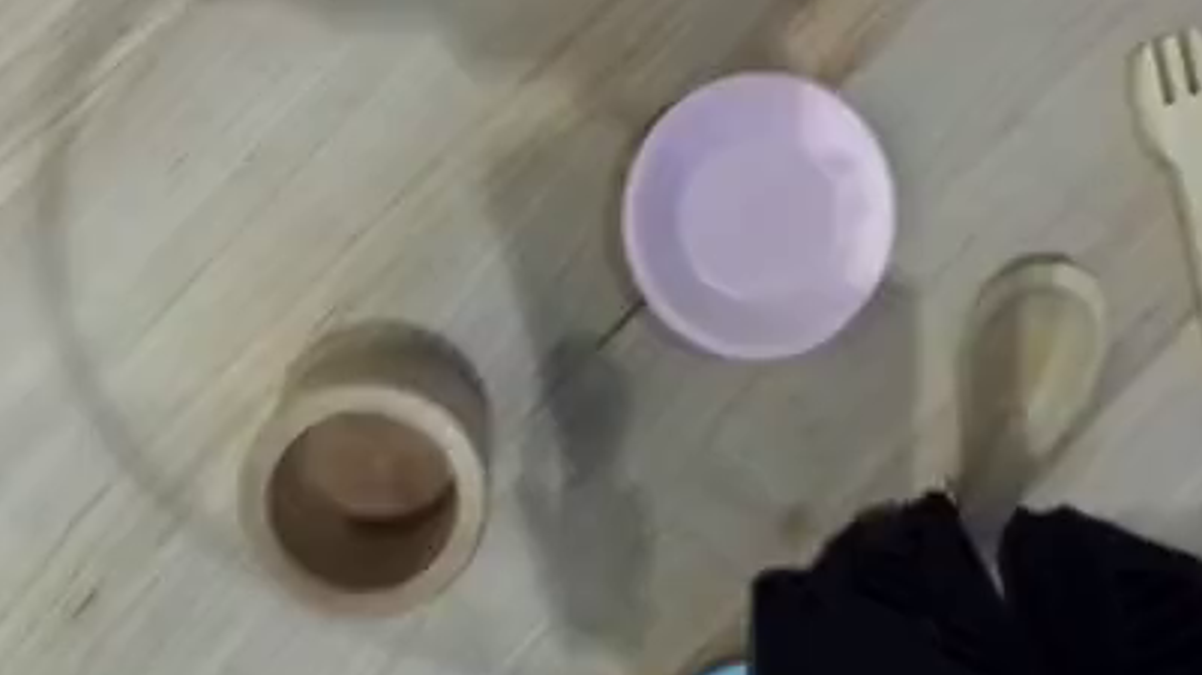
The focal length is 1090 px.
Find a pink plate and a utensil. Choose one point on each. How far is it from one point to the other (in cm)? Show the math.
Pink plate: pixel (756, 214), depth ≈ 31.8 cm
Utensil: pixel (1176, 76), depth ≈ 33.4 cm
Gap across the image ≈ 13.7 cm
Depth gap = 33.4 - 31.8 = 1.6 cm
Distance = sqrt(gap across the image^2 + depth gap^2) = sqrt(13.7^2 + 1.6^2) = 13.8 cm
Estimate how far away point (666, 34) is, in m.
0.31
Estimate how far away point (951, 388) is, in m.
0.35
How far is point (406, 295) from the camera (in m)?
0.31
